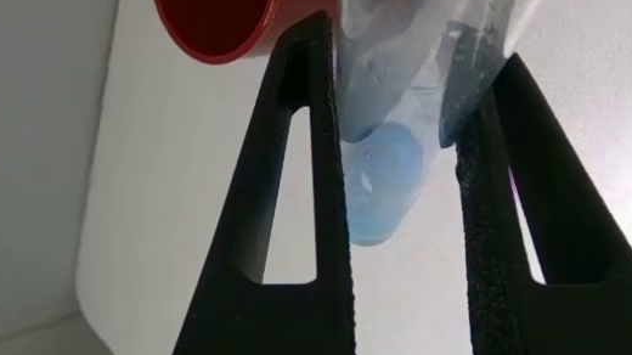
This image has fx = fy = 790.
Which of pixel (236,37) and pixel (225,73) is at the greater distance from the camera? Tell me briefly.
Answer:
Pixel (225,73), I'd say.
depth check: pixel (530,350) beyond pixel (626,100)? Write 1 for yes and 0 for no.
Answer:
0
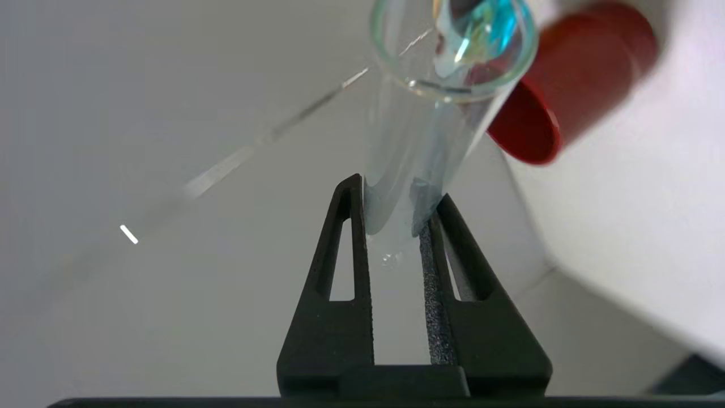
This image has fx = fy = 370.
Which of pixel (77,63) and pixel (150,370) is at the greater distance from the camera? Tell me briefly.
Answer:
Pixel (150,370), I'd say.
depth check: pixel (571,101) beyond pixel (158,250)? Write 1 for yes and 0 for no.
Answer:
0
